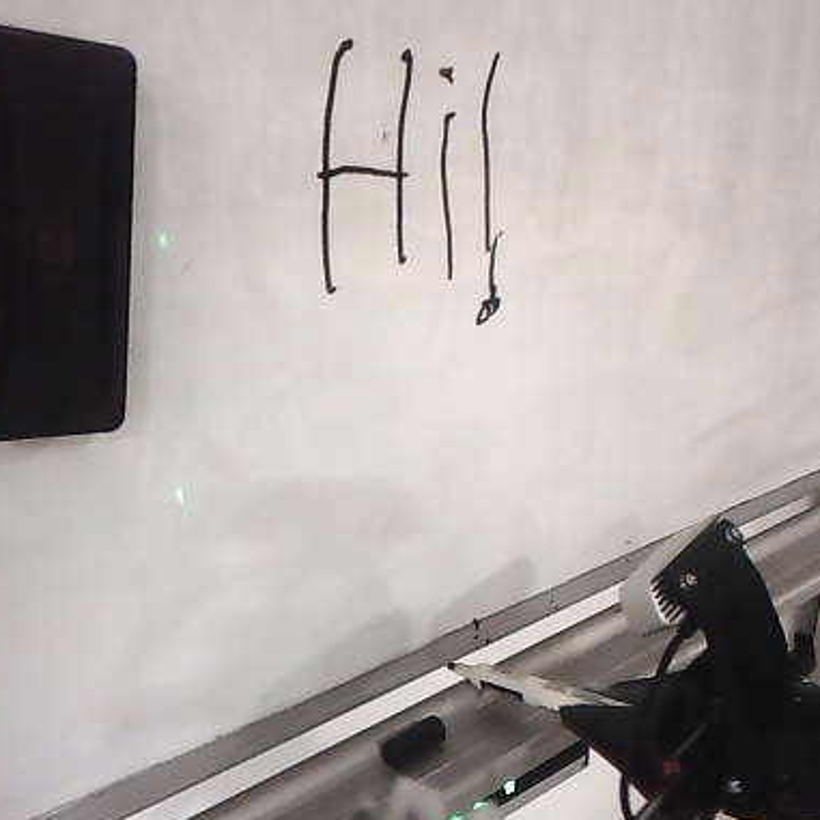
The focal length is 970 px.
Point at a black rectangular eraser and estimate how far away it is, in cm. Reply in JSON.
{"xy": [37, 104], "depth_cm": 29.2}
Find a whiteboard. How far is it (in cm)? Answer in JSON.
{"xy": [788, 158], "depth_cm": 60.7}
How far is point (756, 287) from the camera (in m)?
0.631
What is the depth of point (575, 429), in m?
0.552
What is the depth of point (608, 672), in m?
0.572
